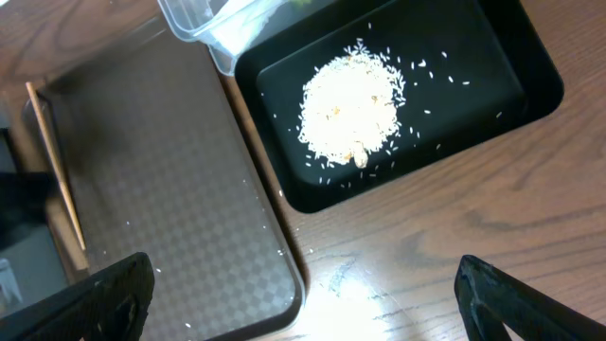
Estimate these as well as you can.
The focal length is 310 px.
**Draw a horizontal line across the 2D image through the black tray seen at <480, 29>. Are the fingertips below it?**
yes

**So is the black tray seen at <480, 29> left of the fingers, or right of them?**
right

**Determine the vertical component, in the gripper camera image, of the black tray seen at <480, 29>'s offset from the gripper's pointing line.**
up: 7.2 cm

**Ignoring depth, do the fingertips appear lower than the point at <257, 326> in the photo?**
no

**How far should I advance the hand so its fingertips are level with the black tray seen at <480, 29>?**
approx. 27.1 cm

